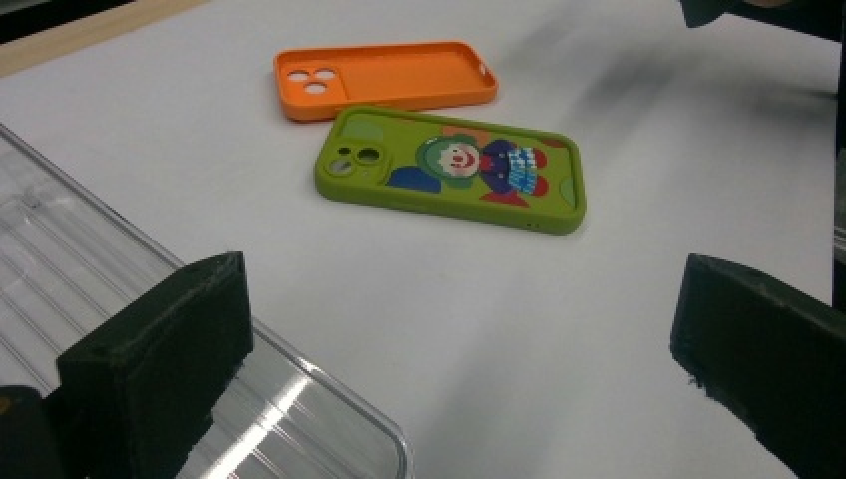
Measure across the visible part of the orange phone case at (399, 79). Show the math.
Physical size ≈ 15.6 cm
Edge pixels: (279, 86), (494, 74)
Size in the image = √((494 − 279)² + (86 − 74)²) = 215 px
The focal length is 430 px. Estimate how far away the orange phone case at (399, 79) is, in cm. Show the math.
Depth = focal length × physical size ÷ size in the image = 430 × 15.6 ÷ 215 = 31.2 cm
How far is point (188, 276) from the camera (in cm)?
7.3
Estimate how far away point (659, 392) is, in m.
0.184
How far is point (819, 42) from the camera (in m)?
0.421
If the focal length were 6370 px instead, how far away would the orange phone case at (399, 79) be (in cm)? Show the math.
Depth = focal length × physical size ÷ size in the image = 6370 × 15.6 ÷ 215 = 462.2 cm
